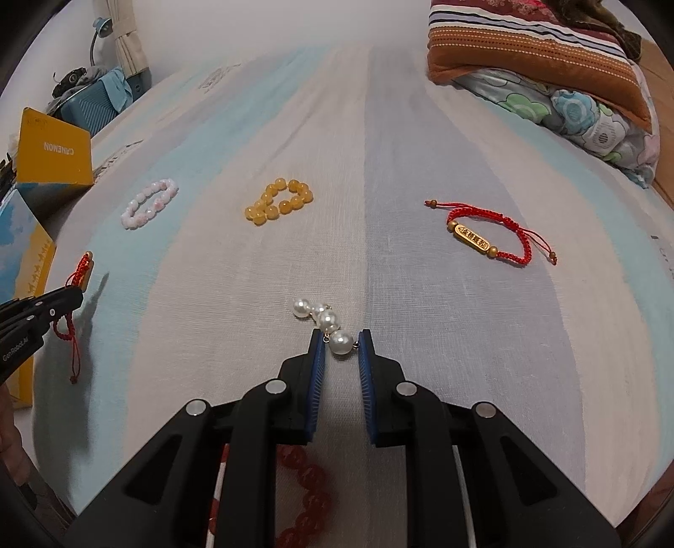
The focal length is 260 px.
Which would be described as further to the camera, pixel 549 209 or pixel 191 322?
pixel 549 209

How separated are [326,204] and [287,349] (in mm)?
116

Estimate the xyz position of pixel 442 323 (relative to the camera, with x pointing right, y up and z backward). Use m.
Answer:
(0.056, -0.027, -0.138)

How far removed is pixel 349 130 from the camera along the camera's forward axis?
297mm

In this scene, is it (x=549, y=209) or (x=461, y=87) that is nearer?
(x=549, y=209)

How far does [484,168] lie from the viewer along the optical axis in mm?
243

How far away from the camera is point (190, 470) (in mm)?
38

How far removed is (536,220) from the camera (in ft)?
0.627

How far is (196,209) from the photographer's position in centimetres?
20.1

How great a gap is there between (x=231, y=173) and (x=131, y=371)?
0.674 feet

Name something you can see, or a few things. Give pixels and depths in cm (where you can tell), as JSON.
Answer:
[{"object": "pearl strand", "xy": [326, 320]}, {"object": "bed", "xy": [421, 126], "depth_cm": 31.4}]

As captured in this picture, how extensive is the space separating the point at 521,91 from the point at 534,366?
69.6 cm

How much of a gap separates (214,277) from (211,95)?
688mm

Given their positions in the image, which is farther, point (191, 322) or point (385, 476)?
point (191, 322)

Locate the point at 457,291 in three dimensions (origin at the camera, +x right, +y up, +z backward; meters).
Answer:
(0.070, -0.010, -0.149)

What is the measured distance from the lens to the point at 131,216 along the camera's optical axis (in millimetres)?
201

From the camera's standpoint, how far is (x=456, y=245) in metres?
0.171

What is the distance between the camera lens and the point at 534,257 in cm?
16.5
